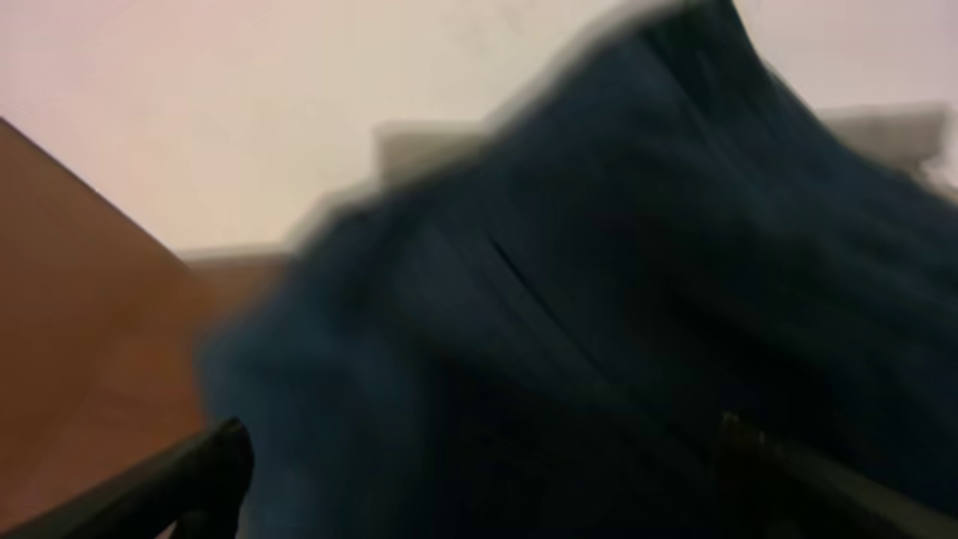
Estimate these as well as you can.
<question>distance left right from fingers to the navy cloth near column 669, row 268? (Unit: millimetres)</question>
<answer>Looks like 67 millimetres right.</answer>
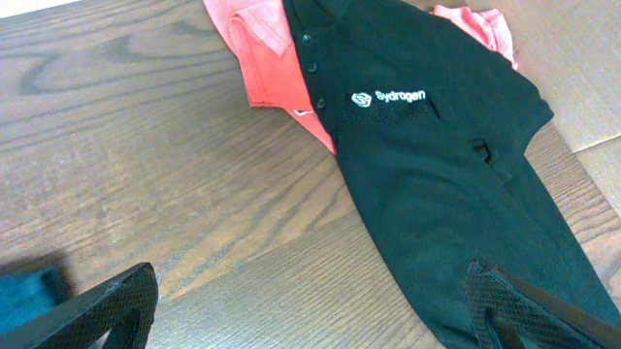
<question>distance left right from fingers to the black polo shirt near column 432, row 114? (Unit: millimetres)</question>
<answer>Looks like 139 millimetres right.</answer>
